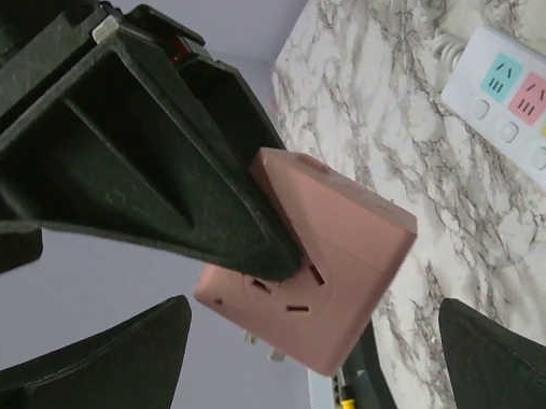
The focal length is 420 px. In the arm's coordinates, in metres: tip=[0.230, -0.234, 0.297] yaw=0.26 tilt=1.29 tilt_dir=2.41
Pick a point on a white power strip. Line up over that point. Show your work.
White power strip: pixel (507, 89)
Where the gripper would land: (313, 309)
Error right in the image ≈ -0.109 m, ignoring height (the point only appears right of the landing spot because of the viewpoint)
Error up in the image ≈ 0.179 m
Image right, in the arm's axes = (cos(yaw), sin(yaw)) = (cos(0.26), sin(0.26)) = (0.966, 0.257)
Image up, in the arm's axes = (-sin(yaw), cos(yaw)) = (-0.257, 0.966)
Move = error right × image right + error up × image up = -0.109 × (0.966, 0.257) + 0.179 × (-0.257, 0.966) = (-0.151, 0.145) m
Target = tip + move = (0.230, -0.234) + (-0.151, 0.145) = (0.079, -0.089) m
Distance to move = √((-0.151)² + 0.145²) = 0.209 m
Lined up already (within 0.02 m)? 0.209 ≥ 0.02, so no
